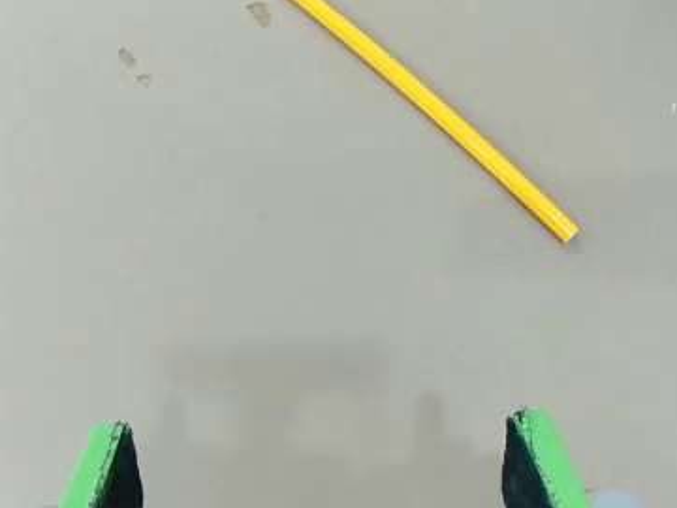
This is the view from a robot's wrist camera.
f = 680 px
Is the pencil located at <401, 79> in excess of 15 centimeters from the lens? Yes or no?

yes

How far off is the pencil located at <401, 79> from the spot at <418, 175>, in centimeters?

3.7 centimeters

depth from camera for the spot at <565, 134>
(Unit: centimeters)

24.5 centimeters

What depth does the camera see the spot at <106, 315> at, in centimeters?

25.2 centimeters

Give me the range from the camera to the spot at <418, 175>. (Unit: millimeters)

248 millimeters

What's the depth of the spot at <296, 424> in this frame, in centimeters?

24.1 centimeters

